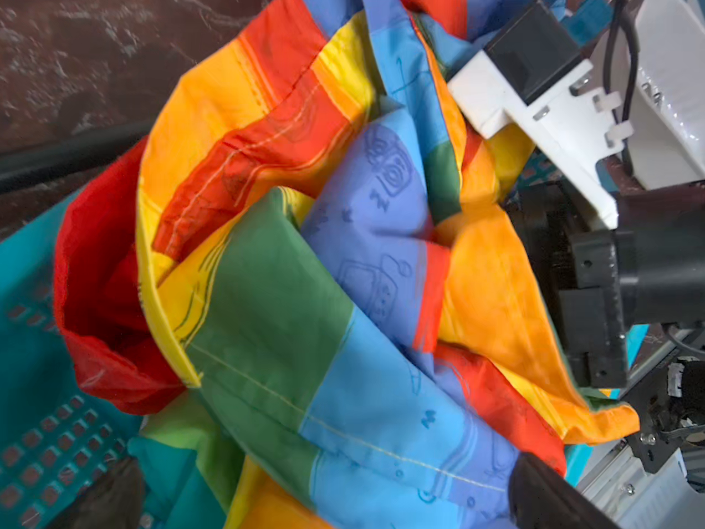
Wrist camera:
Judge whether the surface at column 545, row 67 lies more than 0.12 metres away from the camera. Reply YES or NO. YES.
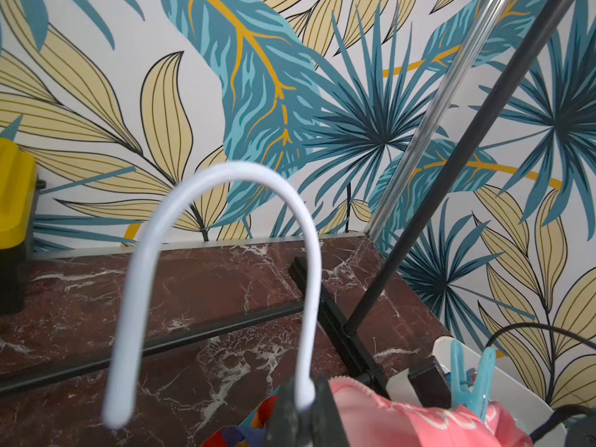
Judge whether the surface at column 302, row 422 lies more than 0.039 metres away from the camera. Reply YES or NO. YES.
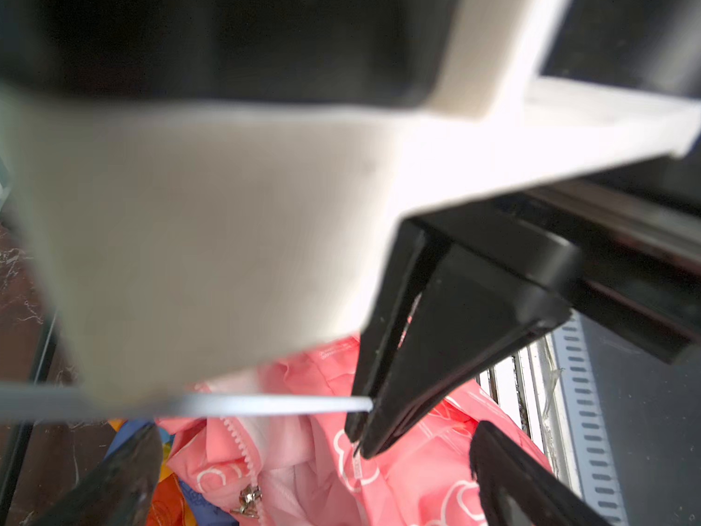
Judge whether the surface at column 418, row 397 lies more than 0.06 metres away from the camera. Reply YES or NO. YES.
